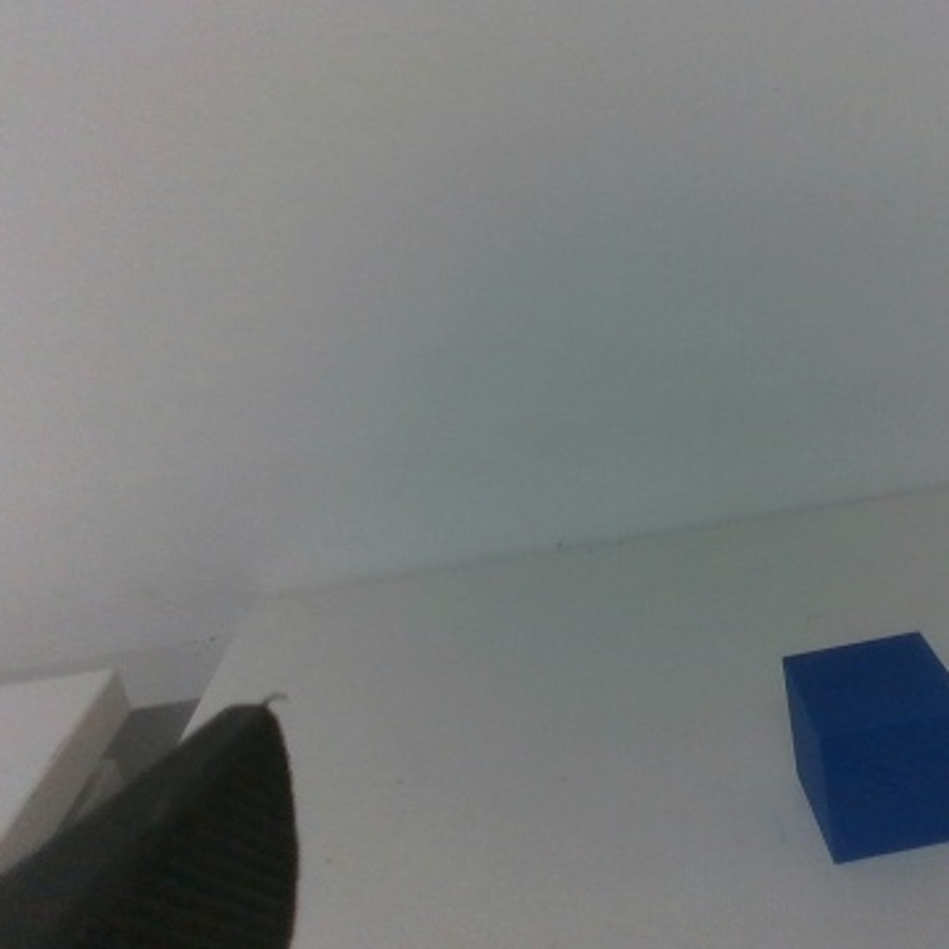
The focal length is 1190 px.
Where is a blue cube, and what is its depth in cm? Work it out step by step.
Position in the image: (876, 702)
Opposite edges: (865, 644), (906, 848)
Apparent size = √((906 − 865)² + (848 − 644)²) = 208 px
True size ≈ 6.7 cm
Depth = focal length × true size ÷ apparent size = 1190 × 6.7 ÷ 208 = 38.3 cm
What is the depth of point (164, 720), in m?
0.637
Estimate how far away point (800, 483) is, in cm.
64.5
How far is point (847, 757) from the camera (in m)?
0.375
